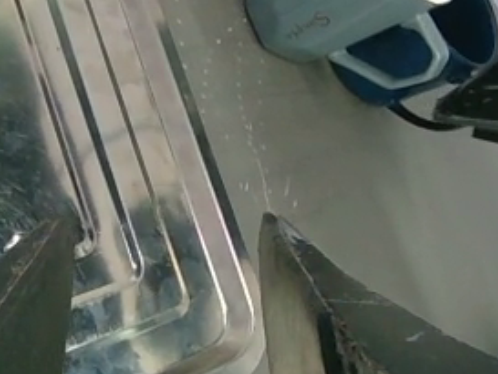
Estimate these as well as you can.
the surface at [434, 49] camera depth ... 0.421 meters
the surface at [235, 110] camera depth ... 0.442 meters
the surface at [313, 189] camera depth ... 0.468 meters
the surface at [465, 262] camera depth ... 0.562 meters
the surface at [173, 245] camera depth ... 0.379 meters
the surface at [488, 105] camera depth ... 0.431 meters
